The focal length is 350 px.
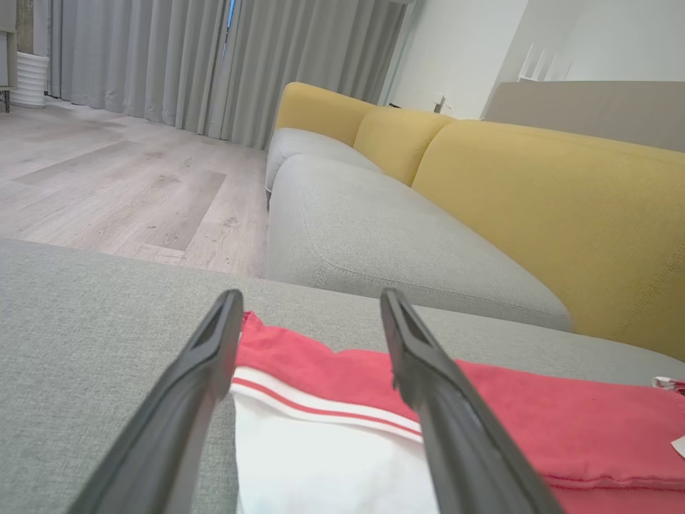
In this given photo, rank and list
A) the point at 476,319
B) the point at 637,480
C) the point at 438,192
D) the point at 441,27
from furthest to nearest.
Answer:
the point at 441,27
the point at 438,192
the point at 476,319
the point at 637,480

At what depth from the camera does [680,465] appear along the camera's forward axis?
244mm

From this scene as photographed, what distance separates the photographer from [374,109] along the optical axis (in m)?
2.575

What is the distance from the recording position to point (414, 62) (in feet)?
9.317

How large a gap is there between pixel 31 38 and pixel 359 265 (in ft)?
10.554

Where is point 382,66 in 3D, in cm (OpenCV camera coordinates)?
(37.7, -182.4, 343.4)

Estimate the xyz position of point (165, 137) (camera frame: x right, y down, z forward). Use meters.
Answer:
(-1.415, -0.959, 2.686)

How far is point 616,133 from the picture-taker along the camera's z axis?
3.736 ft

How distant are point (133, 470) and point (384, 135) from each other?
222.2 centimetres

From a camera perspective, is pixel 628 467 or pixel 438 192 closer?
pixel 628 467

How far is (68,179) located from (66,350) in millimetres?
1591

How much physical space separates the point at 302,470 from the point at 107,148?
2383 mm

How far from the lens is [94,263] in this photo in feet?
0.990

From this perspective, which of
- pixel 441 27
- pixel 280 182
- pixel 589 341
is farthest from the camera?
pixel 441 27

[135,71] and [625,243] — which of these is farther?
[135,71]

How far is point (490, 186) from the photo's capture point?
3.749ft

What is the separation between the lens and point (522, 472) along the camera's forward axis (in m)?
0.057

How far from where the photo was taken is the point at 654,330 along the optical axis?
0.679 meters

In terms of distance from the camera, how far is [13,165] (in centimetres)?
133.3

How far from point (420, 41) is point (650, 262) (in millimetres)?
2711

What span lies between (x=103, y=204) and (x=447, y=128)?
1432 millimetres

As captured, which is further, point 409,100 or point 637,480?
point 409,100

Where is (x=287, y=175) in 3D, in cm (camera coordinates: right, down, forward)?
(-19.4, -28.1, 121.0)
